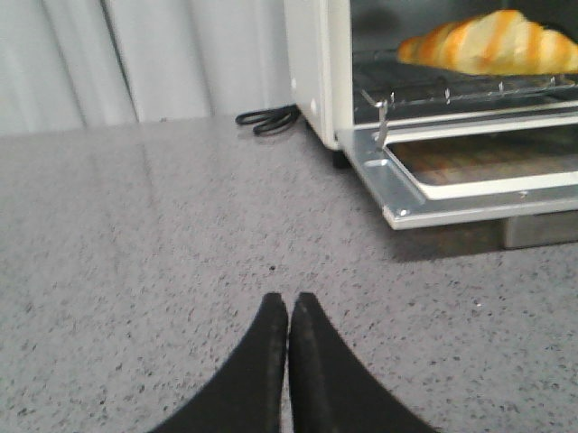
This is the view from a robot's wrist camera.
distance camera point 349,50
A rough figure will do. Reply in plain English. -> Point 349,50 sits about 14 inches away.
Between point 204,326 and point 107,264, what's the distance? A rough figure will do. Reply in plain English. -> I'd say 4 inches.
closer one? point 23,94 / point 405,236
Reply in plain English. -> Point 405,236 is nearer the lens.
